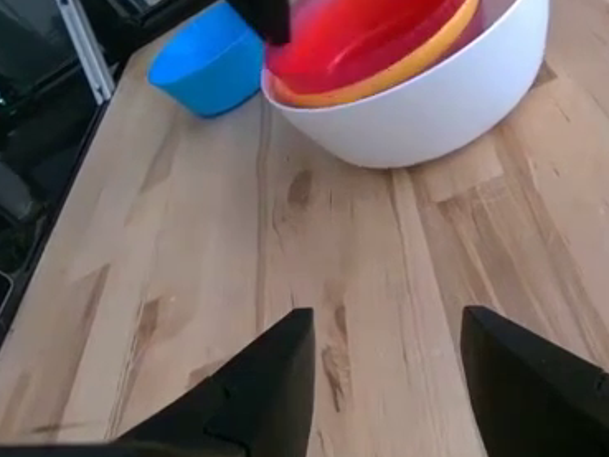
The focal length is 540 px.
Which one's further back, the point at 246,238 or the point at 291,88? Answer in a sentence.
Of the point at 246,238 and the point at 291,88, the one with the larger depth is the point at 246,238.
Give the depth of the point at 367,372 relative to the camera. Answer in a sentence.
The distance between the lens and the point at 367,372 is 8.6 inches.
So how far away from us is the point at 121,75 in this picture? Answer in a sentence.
The range from the camera to the point at 121,75 is 27.0 inches.
